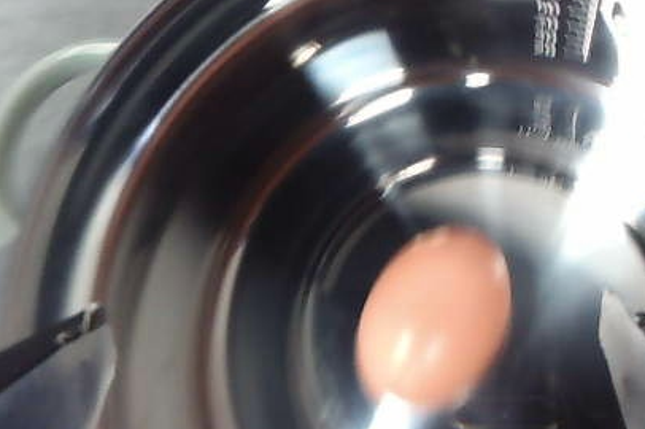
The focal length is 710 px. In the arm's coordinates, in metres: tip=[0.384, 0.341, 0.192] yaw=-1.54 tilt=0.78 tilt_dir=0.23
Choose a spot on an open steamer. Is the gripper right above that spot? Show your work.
Open steamer: pixel (367, 207)
Going straight down, the gripper lands at: (416, 383)
Offset right in the picture ≈ -0.022 m
Offset up in the picture ≈ 0.069 m
Picture right, in the arm's axes = (cos(yaw), sin(yaw)) = (cos(-1.54), sin(-1.54)) = (0.031, -1.000)
Picture up, in the arm's axes = (-sin(yaw), cos(yaw)) = (1.000, 0.031)
Move = offset right × picture right + offset up × picture up = -0.022 × (0.031, -1.000) + 0.069 × (1.000, 0.031) = (0.068, 0.024) m
New position = tip + move = (0.384, 0.341) + (0.068, 0.024) = (0.452, 0.365) m
Length of the move = √(0.068² + 0.024²) = 0.072 m
Lined up (within 0.02 m)? 0.072 ≥ 0.02, so no
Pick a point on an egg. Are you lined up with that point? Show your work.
Egg: pixel (434, 313)
Going straight down, the gripper lands at: (416, 383)
Offset right in the picture ≈ 0.007 m
Offset up in the picture ≈ 0.019 m
Picture right, in the arm's axes = (cos(yaw), sin(yaw)) = (cos(-1.54), sin(-1.54)) = (0.031, -1.000)
Picture up, in the arm's axes = (-sin(yaw), cos(yaw)) = (1.000, 0.031)
Move = offset right × picture right + offset up × picture up = 0.007 × (0.031, -1.000) + 0.019 × (1.000, 0.031) = (0.019, -0.006) m
New position = tip + move = (0.384, 0.341) + (0.019, -0.006) = (0.403, 0.335) m
Length of the move = √(0.019² + (-0.006)²) = 0.01992 m
Lined up (within 0.02 m)? 0.01992 < 0.02, so yes
